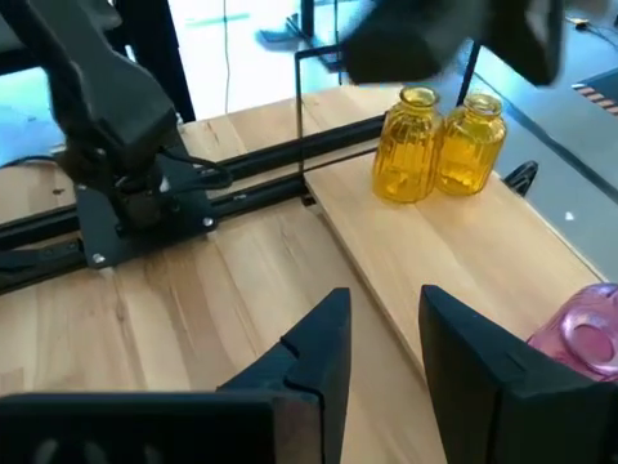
Q: Consider the pink vase at x=617, y=333. Is the amber vase at x=406, y=155 to its right or its left in the image?
A: left
Q: If a person carried the pink vase at x=617, y=333 to the amber vase at x=406, y=155, would they be moving it farther from the camera or closer to the camera?
A: farther
